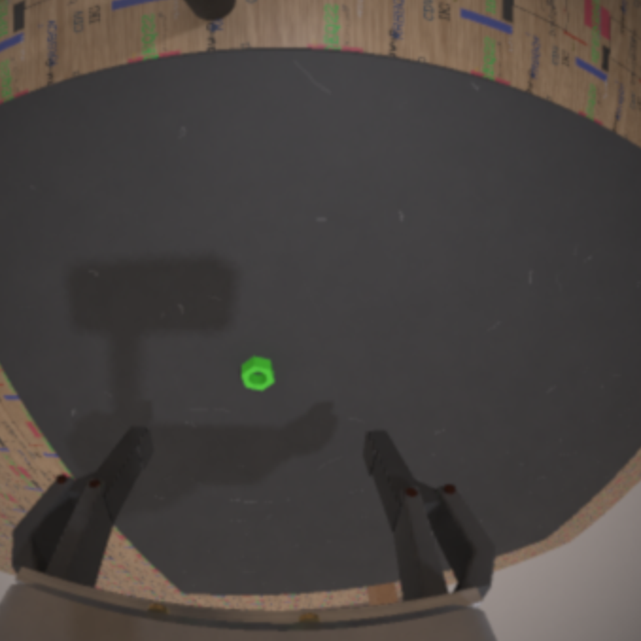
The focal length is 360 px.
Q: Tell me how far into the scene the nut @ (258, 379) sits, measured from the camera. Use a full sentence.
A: In this image, the depth of the nut @ (258, 379) is roughly 197 mm.
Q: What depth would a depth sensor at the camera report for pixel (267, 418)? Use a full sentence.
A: The camera sees pixel (267, 418) at a depth of 222 mm.
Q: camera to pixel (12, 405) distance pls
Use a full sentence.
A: The distance from the camera to pixel (12, 405) is 959 mm.
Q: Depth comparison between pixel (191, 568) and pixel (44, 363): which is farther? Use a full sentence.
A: Checking pixel (191, 568) against pixel (44, 363), the farther from the camera turns out to be pixel (191, 568).
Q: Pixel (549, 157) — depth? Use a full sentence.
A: Pixel (549, 157) lies at roughly 147 mm from the camera.
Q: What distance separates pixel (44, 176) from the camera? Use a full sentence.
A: The z-distance from the camera to pixel (44, 176) is 118 mm.
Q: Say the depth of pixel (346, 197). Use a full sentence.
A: Looking through the camera, pixel (346, 197) is about 150 mm away.
